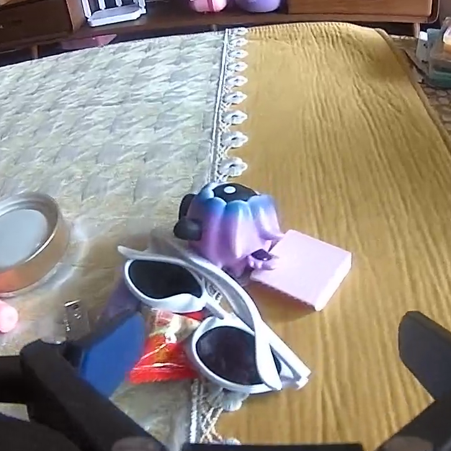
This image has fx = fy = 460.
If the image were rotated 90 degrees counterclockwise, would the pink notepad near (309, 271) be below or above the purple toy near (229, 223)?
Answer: Above
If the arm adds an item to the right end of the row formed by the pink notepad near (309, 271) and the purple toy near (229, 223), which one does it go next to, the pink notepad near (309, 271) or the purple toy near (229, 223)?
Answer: The pink notepad
